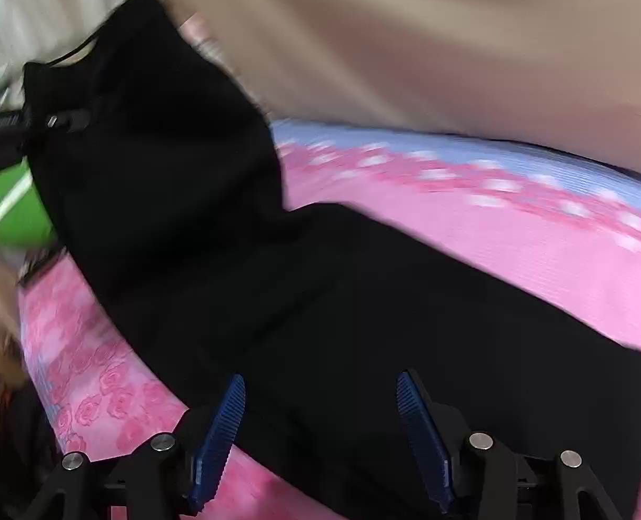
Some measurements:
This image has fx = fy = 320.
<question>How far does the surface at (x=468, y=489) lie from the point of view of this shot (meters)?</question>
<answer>0.057m</answer>
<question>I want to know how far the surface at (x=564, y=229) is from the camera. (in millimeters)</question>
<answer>288mm</answer>
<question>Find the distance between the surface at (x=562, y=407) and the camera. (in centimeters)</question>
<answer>13.7cm</answer>
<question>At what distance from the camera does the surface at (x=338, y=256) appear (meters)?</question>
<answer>0.266m</answer>
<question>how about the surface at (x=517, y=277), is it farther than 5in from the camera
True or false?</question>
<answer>true</answer>
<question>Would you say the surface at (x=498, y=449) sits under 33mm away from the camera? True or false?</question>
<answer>false</answer>
